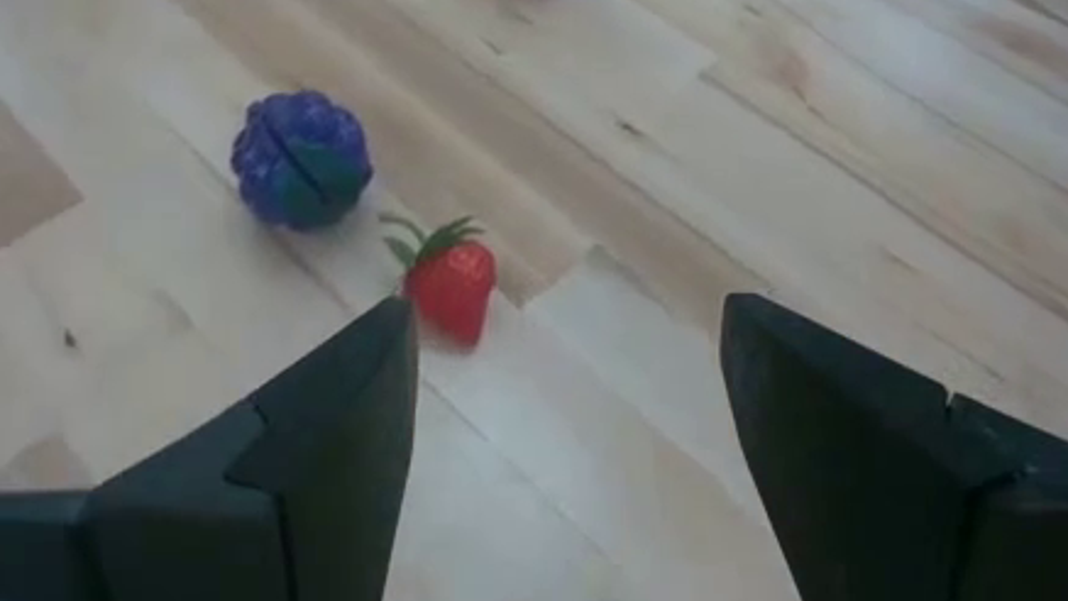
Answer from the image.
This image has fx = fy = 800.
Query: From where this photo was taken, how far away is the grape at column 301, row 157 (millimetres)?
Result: 271
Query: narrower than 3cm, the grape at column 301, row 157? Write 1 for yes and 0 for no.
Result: 0
